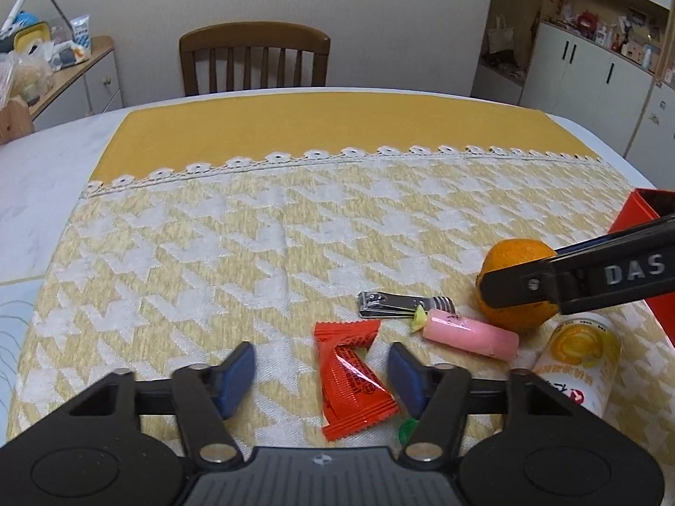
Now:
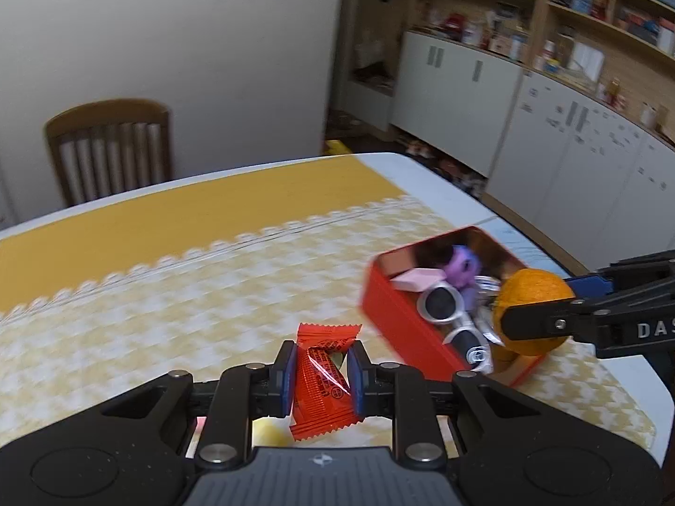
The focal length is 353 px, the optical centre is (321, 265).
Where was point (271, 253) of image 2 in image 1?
[507, 171]
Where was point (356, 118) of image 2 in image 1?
hidden
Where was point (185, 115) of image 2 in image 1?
[336, 54]
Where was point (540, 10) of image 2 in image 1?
[671, 23]
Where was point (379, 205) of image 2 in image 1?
[583, 159]
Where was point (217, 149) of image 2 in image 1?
hidden
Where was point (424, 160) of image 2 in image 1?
hidden
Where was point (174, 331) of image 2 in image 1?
[423, 223]
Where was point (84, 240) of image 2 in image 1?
[265, 116]
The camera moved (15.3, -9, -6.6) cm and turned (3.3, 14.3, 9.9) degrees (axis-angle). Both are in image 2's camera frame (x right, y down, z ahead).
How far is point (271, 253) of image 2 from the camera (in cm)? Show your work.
Match in image 1: (507, 171)
Lens distortion: too large to triangulate
Depth ≈ 43.2 cm
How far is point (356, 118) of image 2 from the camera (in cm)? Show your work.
Match in image 1: hidden, so can't triangulate
Depth ≈ 294.3 cm
